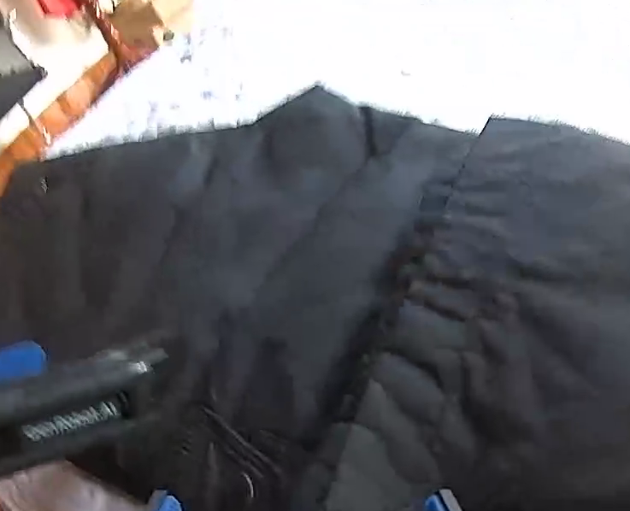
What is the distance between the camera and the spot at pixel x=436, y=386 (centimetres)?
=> 19.1 centimetres.
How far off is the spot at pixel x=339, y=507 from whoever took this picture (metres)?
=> 0.176 metres.
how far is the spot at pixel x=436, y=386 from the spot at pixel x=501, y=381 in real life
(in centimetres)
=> 2.5 centimetres.
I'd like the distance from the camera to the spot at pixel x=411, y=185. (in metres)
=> 0.255 metres.
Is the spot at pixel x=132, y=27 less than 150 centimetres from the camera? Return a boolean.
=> False
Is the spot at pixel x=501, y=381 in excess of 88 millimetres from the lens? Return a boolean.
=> True
